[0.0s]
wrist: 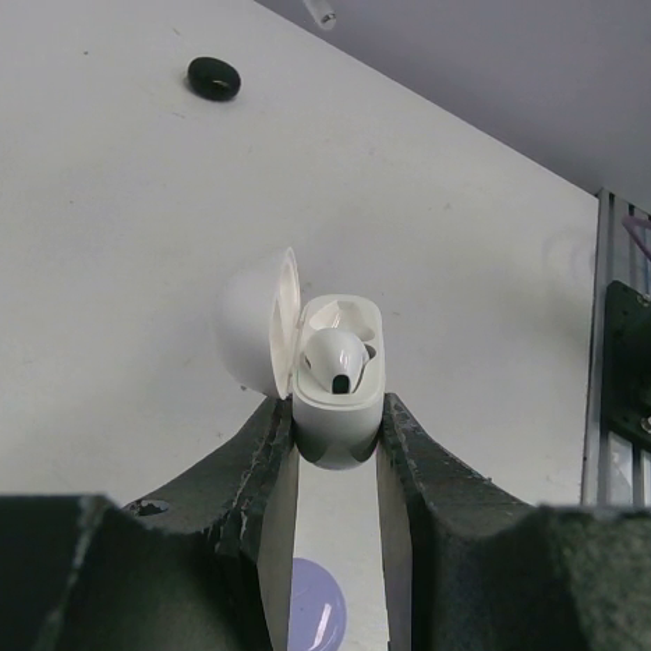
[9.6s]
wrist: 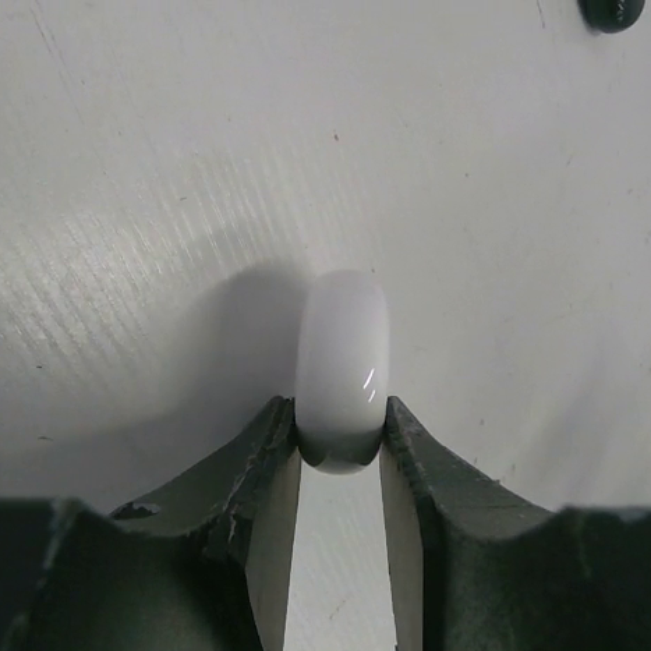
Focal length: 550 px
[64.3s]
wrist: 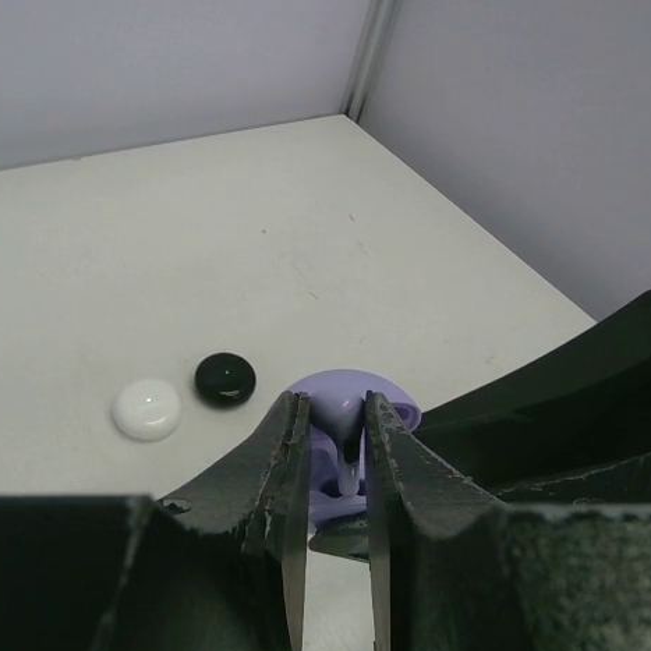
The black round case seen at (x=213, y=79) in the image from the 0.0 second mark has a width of 1.9 in.
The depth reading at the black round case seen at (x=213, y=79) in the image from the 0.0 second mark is 19.6 in.
